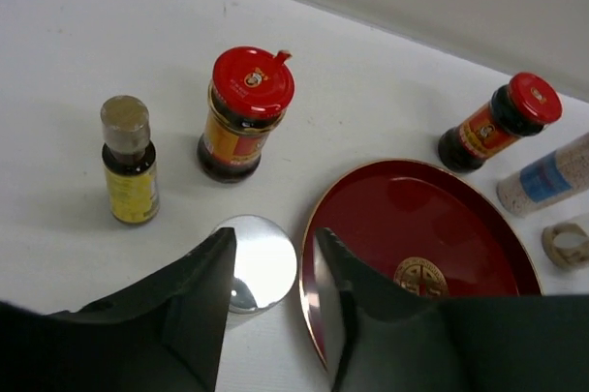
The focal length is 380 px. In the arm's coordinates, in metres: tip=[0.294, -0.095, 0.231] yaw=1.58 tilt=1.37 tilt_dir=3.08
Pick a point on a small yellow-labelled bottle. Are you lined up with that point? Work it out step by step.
Small yellow-labelled bottle: at (129, 160)
Going straight down, the gripper lands at: (201, 320)
Offset right in the picture ≈ -0.072 m
Offset up in the picture ≈ 0.086 m
Picture right, in the arm's axes = (cos(yaw), sin(yaw)) = (cos(1.58), sin(1.58)) = (-0.009, 1.000)
Picture up, in the arm's axes = (-sin(yaw), cos(yaw)) = (-1.000, -0.009)
Move = offset right · picture right + offset up · picture up = -0.072 · (-0.009, 1.000) + 0.086 · (-1.000, -0.009) = (-0.085, -0.073) m
Target = tip + move = (0.294, -0.095) + (-0.085, -0.073) = (0.209, -0.168) m
Distance to move = √((-0.085)² + (-0.073)²) = 0.112 m
Lined up (within 0.02 m)? 0.112 ≥ 0.02, so no
